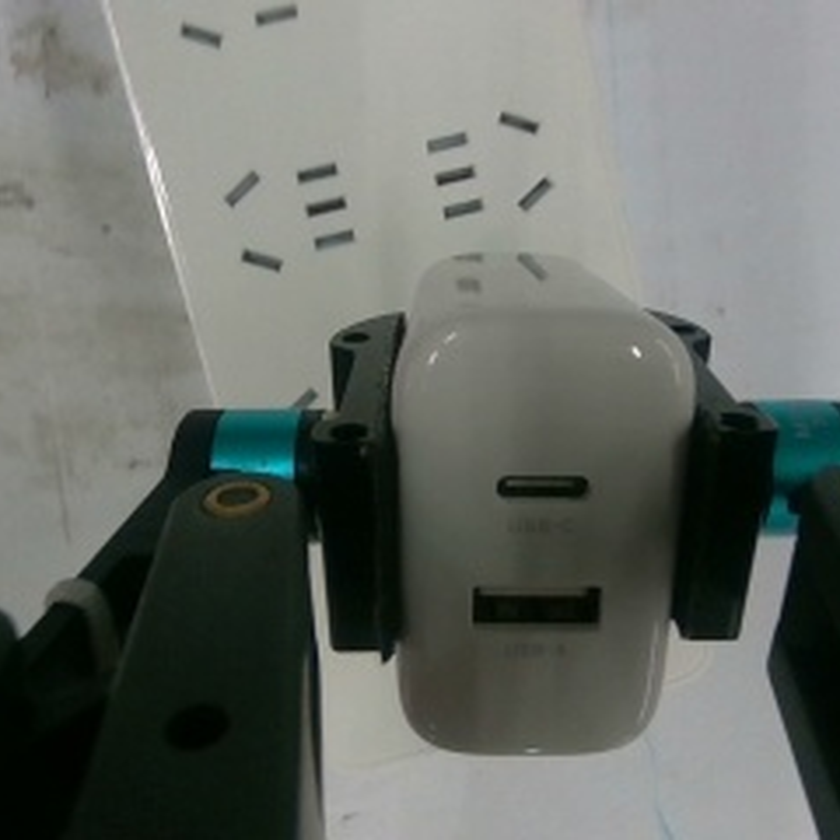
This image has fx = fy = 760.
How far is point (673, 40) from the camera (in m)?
0.172
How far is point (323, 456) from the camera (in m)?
0.084
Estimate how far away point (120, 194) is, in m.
0.167
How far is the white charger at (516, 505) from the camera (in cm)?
9.0
